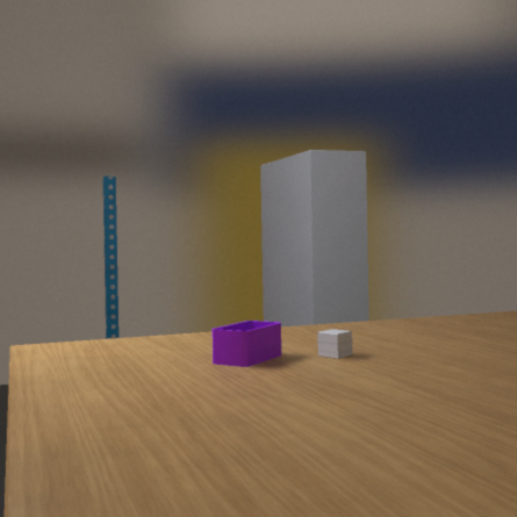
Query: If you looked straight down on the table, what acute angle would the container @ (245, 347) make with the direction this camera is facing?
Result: 30°
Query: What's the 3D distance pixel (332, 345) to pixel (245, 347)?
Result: 109mm
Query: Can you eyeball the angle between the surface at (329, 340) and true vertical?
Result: 0°
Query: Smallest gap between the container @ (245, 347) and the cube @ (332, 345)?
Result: 44mm
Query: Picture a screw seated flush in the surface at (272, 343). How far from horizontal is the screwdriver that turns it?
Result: 0°
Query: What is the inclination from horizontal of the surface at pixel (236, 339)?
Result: 90°
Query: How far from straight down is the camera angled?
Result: 88°
